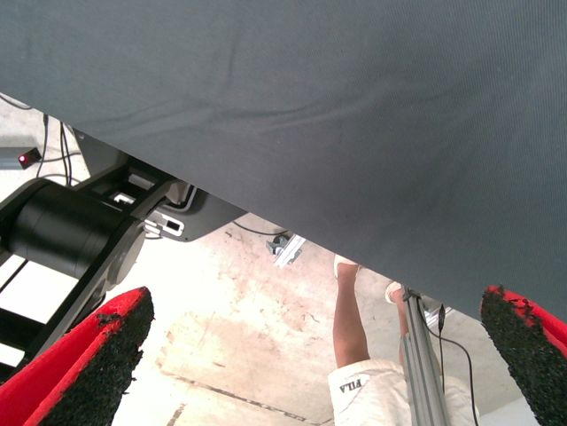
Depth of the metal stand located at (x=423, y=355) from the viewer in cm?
93.3

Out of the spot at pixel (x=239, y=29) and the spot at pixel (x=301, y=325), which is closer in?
spot at pixel (x=239, y=29)

